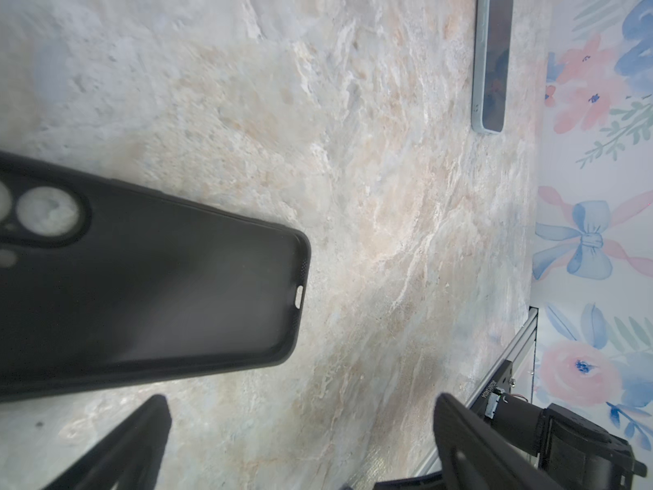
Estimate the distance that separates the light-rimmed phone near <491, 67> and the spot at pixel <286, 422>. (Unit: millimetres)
382mm
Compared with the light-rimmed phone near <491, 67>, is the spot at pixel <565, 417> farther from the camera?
Yes
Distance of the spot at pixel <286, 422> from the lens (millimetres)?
173mm
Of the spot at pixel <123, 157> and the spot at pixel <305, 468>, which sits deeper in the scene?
The spot at pixel <305, 468>
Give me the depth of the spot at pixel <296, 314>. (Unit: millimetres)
167mm
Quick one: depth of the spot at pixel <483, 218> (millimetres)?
382mm
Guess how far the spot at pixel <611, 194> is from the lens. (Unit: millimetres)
551mm
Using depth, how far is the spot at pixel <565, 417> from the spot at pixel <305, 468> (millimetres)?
372mm
